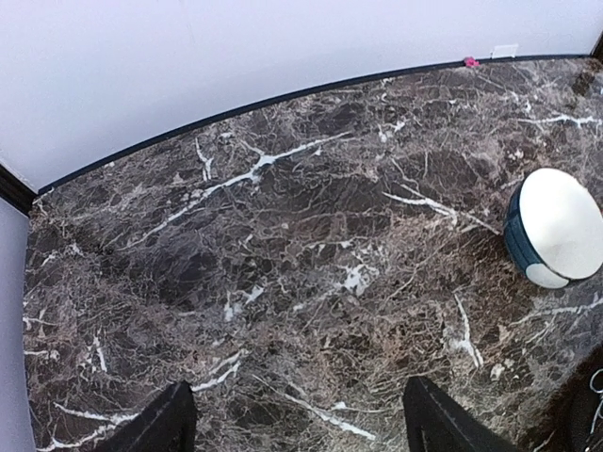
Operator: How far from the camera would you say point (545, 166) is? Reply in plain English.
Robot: Approximately 12.4 in.
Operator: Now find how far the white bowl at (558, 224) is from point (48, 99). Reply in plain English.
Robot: Somewhere around 23.3 in.
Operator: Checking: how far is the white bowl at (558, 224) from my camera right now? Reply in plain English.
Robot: It's 10.0 in away.
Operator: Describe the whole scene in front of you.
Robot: You are looking at a dark, white-veined marble-patterned surface with a pale wall behind it, and most of the surface is clear. A round object with a white face and a dark blue side is on the right, and there is a small pink item near the back edge. A dark object is partly visible at the lower right, and your two black gripper fingers show along the bottom.
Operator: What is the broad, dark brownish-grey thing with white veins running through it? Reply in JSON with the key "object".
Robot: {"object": "marble-patterned surface"}
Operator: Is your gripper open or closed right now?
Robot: Your gripper is open.
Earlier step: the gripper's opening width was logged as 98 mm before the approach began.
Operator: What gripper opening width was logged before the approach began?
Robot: The logged gripper opening width was 98 mm.
